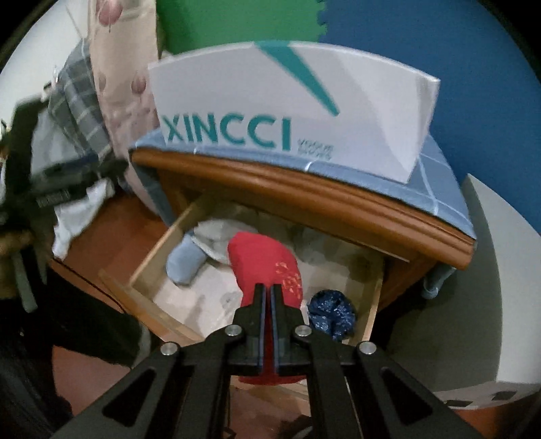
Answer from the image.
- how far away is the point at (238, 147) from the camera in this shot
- 0.207 metres, roughly.
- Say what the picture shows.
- A black gripper reaches toward an open wooden drawer holding a few bundles of cloth, beneath a bed-like surface with a large white box on it.
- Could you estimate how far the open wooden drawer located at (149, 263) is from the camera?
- It's about 0.308 metres away.
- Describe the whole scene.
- An open wooden drawer under a bed-like platform holds red, dark blue, light blue and greyish cloth items. A large white box with green lettering rests on the blue patterned fabric above. Black gripper parts show at the bottom, and another dark mechanical arm is at the left.
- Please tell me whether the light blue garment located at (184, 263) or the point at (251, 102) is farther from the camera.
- My answer is the light blue garment located at (184, 263).
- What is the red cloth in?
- The open wooden drawer
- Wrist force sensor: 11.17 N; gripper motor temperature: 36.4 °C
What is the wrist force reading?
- The wrist force sensor reads 11.17 N.
